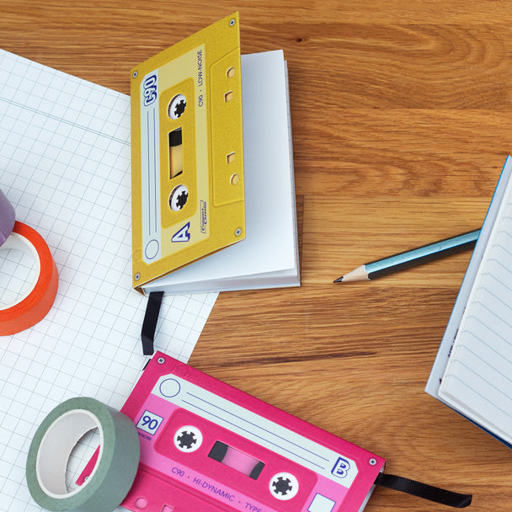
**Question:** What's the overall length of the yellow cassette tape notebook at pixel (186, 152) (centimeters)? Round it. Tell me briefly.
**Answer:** Roughly 11 cm at its longest.

